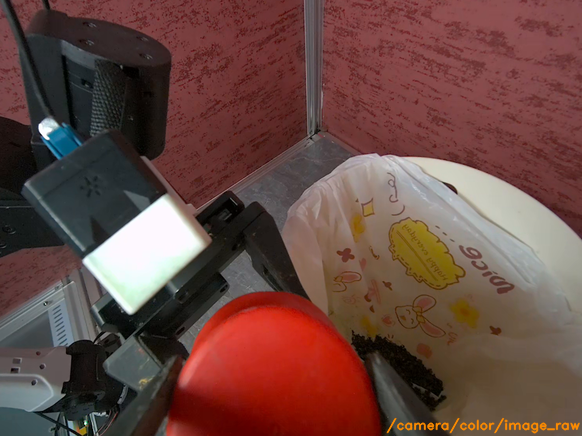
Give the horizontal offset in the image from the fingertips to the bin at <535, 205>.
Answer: Right: 0.256m.
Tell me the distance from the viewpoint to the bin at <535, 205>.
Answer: 0.257m.
